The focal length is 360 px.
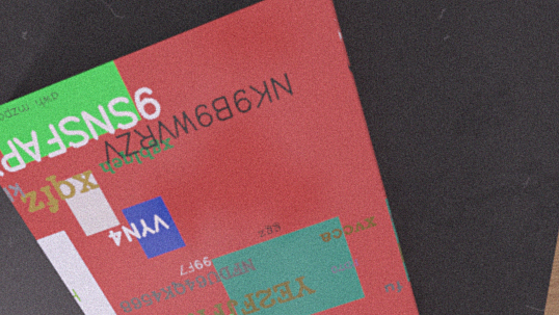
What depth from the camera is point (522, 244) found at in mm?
176

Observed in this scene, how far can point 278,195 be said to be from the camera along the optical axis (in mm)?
140

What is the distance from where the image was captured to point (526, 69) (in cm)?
15.0

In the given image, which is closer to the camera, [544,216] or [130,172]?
[130,172]

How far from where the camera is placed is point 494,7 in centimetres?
14.1

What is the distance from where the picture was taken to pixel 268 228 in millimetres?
144

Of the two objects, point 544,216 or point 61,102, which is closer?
point 61,102

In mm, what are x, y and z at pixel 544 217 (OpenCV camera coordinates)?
(122, 28, 172)

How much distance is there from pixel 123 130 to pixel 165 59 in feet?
0.098

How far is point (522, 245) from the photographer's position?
176mm

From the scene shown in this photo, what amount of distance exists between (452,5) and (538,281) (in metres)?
0.140

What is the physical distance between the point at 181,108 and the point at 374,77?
0.251 feet

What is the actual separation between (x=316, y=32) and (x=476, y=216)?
114mm

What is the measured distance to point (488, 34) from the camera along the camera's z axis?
144 millimetres

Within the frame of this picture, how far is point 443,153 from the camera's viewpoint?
158 millimetres

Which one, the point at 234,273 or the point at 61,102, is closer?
the point at 61,102

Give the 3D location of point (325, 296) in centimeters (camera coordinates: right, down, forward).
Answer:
(2.0, 6.0, 15.6)
